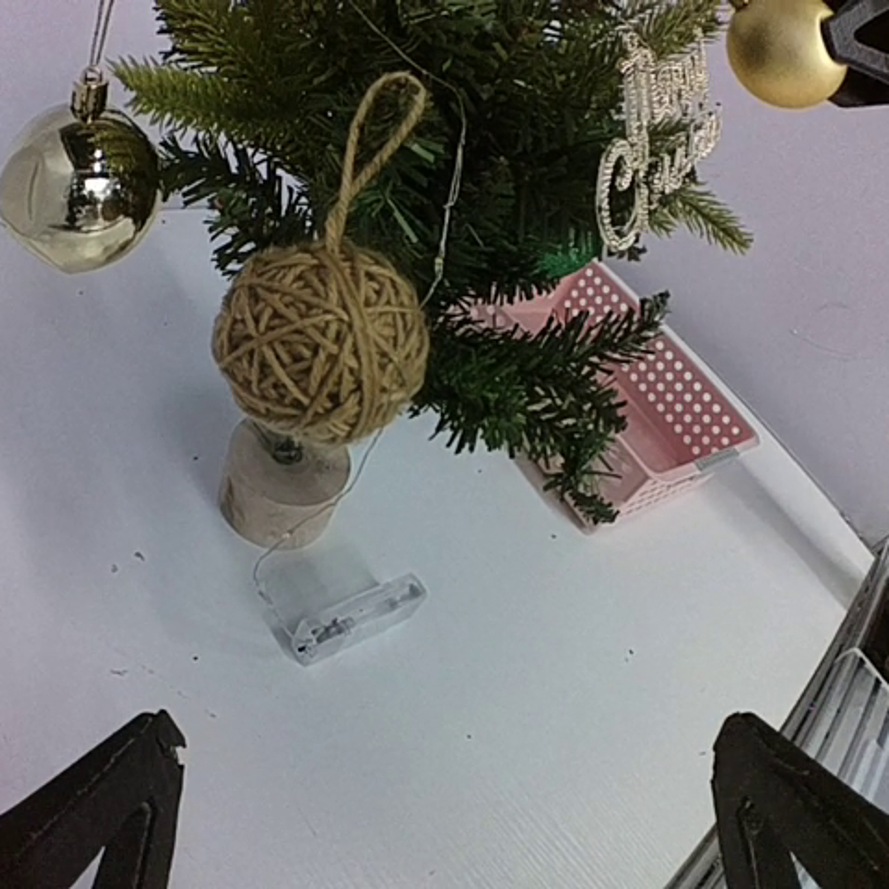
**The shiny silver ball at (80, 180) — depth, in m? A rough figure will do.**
0.15 metres

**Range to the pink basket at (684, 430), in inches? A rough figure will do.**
24 inches

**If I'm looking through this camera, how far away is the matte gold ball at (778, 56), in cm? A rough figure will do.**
21 centimetres

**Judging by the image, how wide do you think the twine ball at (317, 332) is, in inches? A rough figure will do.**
2 inches

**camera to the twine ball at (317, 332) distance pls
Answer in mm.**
139 millimetres

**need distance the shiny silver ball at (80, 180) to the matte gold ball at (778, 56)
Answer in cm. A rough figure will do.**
27 centimetres

